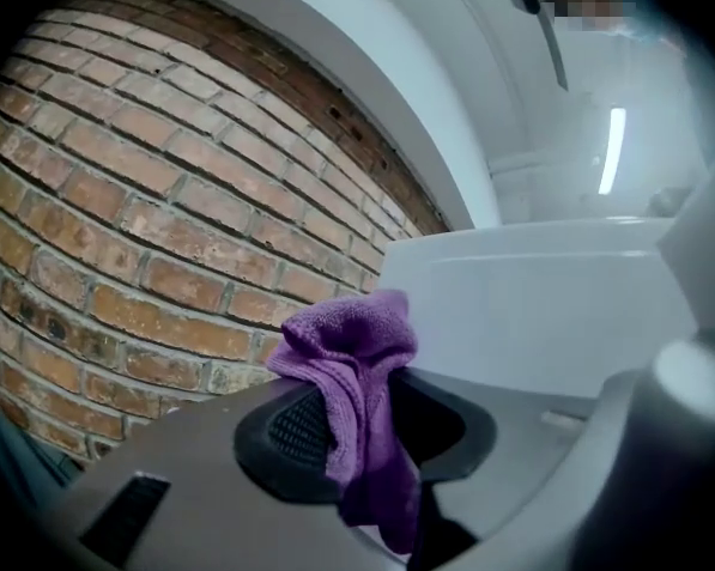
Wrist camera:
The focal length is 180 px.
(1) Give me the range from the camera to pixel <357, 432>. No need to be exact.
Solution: The camera is 8 cm from pixel <357, 432>.
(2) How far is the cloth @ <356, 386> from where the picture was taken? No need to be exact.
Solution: Roughly 8 cm.
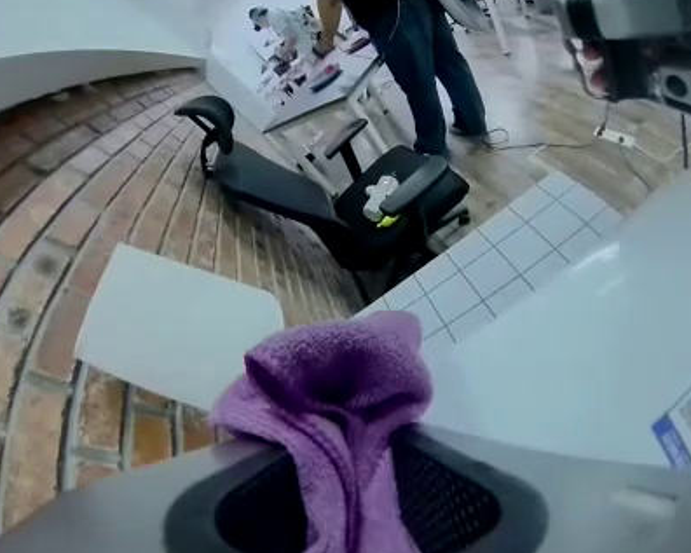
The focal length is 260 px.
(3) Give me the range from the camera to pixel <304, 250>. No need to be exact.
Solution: The camera is 105 cm from pixel <304, 250>.
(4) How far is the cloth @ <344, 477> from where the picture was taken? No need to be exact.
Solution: Roughly 9 cm.
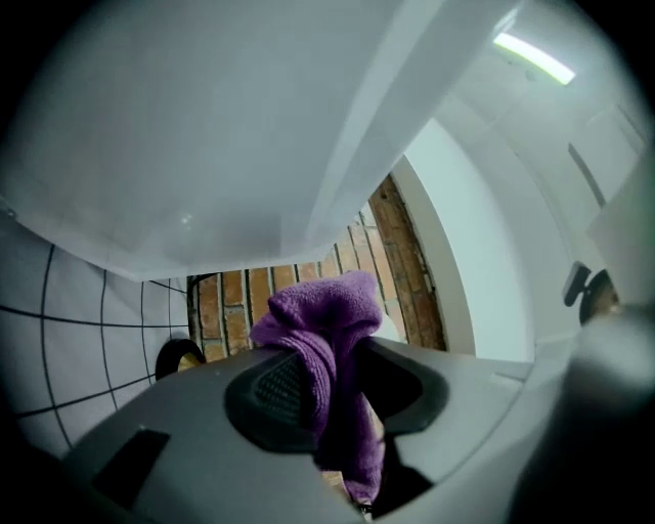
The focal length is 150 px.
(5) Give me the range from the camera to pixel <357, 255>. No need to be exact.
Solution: The camera is 44 cm from pixel <357, 255>.
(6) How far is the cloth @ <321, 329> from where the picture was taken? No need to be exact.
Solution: Roughly 9 cm.
